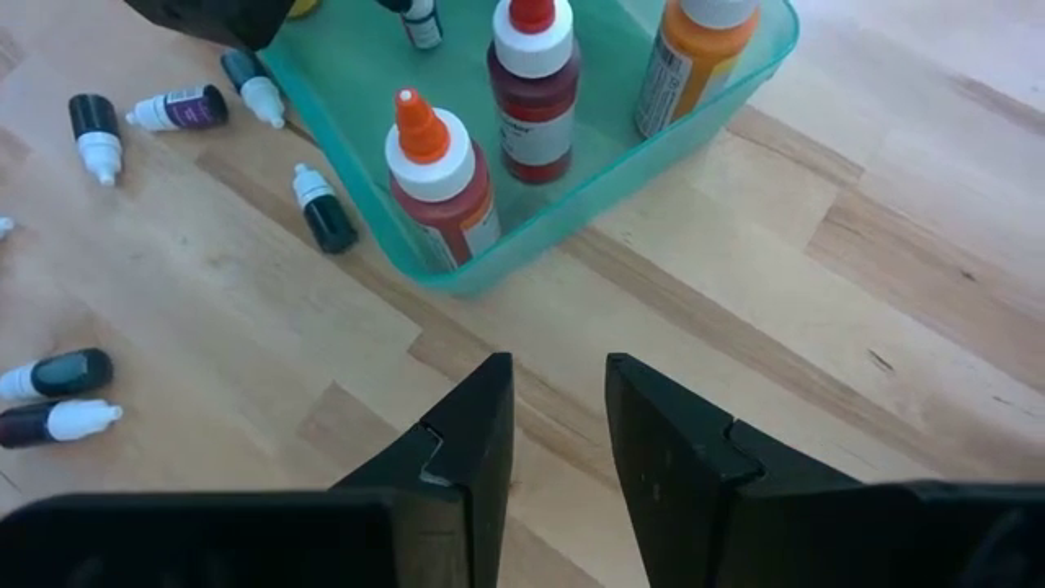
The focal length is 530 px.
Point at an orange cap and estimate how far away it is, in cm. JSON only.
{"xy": [422, 129], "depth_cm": 15.5}
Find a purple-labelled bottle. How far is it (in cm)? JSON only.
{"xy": [183, 108], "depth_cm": 26.7}
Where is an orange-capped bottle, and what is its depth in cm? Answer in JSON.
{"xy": [706, 33], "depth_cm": 19.4}
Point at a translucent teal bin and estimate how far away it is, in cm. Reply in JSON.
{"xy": [343, 57], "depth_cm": 28.9}
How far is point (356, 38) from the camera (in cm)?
29.2
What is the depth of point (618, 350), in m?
0.245
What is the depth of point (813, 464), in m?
0.066
